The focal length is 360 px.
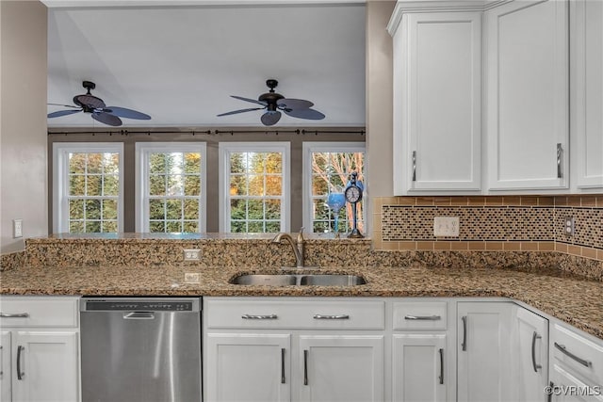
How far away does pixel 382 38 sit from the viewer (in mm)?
2182

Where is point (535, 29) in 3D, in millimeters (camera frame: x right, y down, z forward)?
(1106, -810, 1722)

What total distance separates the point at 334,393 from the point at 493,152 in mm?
1379

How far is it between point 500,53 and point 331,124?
11.6ft

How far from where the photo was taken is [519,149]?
1.76 meters

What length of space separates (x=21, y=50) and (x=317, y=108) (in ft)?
10.4

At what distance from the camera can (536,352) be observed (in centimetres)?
139

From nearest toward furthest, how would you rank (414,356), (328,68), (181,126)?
(414,356), (328,68), (181,126)

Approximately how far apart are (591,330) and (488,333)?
1.61 ft

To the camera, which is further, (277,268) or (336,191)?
(336,191)

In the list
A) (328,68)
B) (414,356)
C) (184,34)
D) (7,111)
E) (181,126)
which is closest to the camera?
(414,356)

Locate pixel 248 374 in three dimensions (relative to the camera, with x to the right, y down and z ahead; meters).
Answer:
(-0.23, 0.76, 1.59)

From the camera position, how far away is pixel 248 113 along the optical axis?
188 inches

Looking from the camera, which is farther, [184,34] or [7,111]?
[184,34]

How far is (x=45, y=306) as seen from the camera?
1.61 meters

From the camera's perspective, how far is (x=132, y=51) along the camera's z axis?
313cm

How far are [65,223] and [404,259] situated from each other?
532cm

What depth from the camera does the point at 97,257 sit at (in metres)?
2.16

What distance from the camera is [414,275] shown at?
1866 mm

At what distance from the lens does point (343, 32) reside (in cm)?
280

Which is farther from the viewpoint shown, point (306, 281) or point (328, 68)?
point (328, 68)

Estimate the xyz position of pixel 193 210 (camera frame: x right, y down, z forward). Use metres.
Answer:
(-1.61, 0.14, 5.45)

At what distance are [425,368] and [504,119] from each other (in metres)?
1.24
